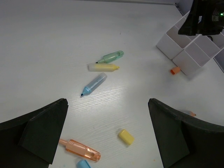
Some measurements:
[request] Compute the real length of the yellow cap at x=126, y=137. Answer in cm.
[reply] 4.3 cm.
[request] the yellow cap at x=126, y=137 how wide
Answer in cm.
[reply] 2.4 cm.
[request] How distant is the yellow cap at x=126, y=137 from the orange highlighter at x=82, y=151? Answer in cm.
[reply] 11.7 cm.
